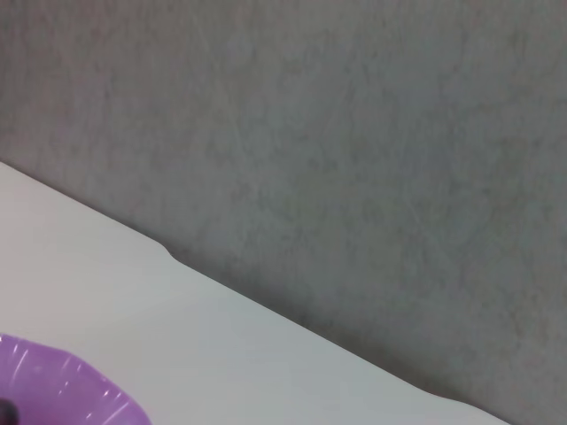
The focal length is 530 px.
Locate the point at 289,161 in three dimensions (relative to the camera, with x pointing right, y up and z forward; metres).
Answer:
(0.000, 0.057, 0.583)

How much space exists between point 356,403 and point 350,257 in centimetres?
14.8

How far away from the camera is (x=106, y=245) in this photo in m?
0.631

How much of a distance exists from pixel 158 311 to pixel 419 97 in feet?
1.054

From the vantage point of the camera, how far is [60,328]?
0.435 meters

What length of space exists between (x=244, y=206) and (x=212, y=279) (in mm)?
92

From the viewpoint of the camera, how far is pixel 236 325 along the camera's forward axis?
537 millimetres

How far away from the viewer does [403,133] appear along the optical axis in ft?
1.698

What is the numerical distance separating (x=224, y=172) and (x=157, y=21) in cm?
20.6

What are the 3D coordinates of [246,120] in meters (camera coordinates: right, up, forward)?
(-0.048, 0.105, 0.606)

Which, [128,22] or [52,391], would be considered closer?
[52,391]

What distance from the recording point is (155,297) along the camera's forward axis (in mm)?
544

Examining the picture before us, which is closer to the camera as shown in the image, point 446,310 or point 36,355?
point 36,355

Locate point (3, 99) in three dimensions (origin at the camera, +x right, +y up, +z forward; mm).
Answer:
(-427, 170, 808)

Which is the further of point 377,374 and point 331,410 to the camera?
point 377,374

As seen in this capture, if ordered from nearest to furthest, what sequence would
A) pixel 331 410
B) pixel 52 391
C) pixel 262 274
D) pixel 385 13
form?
1. pixel 52 391
2. pixel 331 410
3. pixel 385 13
4. pixel 262 274

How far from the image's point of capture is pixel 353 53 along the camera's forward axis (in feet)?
1.767

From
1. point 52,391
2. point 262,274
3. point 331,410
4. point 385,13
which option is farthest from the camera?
point 262,274

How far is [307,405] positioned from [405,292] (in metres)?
0.155

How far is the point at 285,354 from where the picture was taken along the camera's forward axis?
0.513 meters

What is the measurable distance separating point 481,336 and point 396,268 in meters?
0.098

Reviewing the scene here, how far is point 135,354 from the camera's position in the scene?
0.434 meters

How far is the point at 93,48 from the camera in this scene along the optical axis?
71.3cm
